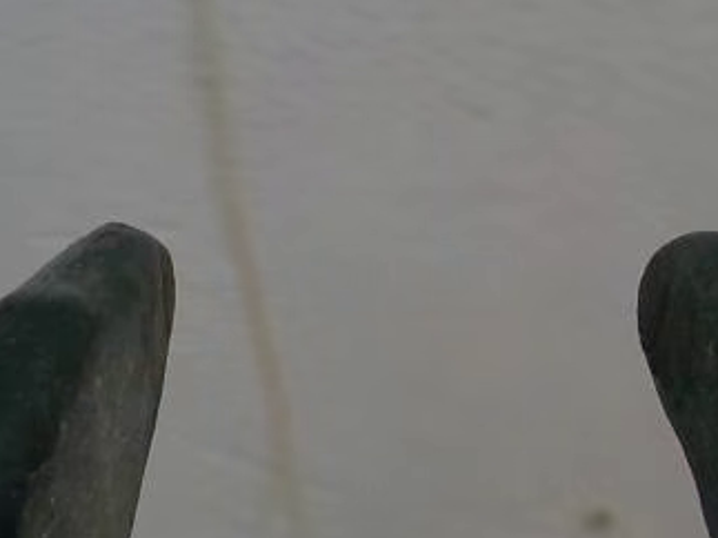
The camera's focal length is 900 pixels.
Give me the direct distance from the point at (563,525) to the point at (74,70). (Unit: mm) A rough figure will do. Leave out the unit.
257
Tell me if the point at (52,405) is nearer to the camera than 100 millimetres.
yep
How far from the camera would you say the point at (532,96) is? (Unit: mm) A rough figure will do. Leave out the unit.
248
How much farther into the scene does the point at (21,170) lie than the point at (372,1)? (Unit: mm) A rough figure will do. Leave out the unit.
52
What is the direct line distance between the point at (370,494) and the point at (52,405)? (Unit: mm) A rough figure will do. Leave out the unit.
322
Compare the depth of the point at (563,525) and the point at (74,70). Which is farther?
point at (563,525)
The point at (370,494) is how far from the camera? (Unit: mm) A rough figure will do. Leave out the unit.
375
